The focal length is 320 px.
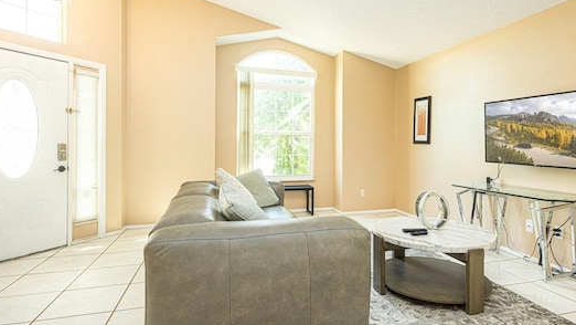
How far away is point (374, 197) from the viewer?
549cm

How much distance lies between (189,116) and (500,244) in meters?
4.29

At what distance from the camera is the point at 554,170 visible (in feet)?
9.44

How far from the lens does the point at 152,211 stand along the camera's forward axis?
457cm

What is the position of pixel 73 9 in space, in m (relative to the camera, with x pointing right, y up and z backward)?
(-2.36, 1.69, -3.80)

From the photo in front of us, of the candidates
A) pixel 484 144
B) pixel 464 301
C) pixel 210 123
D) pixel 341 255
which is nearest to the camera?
pixel 341 255

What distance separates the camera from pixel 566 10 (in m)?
2.80

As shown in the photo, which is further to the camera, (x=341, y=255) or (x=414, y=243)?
(x=414, y=243)

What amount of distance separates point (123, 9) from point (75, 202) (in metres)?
2.48

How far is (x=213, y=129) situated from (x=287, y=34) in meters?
1.97

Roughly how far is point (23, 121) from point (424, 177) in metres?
4.99

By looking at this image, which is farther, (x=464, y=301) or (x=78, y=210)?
(x=78, y=210)

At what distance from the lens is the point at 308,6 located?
162 inches

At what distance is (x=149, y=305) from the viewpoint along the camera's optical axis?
1.36 metres

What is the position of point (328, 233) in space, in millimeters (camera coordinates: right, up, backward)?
(201, -350, -1549)

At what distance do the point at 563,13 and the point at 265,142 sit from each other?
4.07m

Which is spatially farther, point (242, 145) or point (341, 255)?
point (242, 145)

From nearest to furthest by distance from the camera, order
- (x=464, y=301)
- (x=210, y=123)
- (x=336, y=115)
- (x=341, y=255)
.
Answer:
(x=341, y=255) → (x=464, y=301) → (x=210, y=123) → (x=336, y=115)

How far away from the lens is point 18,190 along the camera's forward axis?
3406 millimetres

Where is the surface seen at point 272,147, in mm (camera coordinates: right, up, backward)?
(-256, 247, -5514)

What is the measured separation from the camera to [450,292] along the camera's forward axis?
219 centimetres

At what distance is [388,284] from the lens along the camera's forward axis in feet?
7.79

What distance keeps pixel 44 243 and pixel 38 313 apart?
1625 mm
